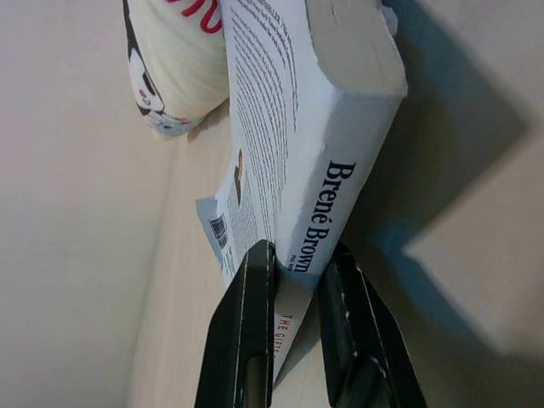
How far would I have to move to get from the point at [396, 254] to the point at [255, 74] in a straight line?
A) 5 centimeters
B) 3 centimeters
C) 11 centimeters
D) 7 centimeters
-> D) 7 centimeters
What is the depth value of the point at [316, 140]?
A) 6 centimeters
B) 22 centimeters
C) 12 centimeters
-> A) 6 centimeters
Which is nearest the camera out of the point at [321, 175] and the point at [224, 200]?
A) the point at [224, 200]
B) the point at [321, 175]
-> B) the point at [321, 175]
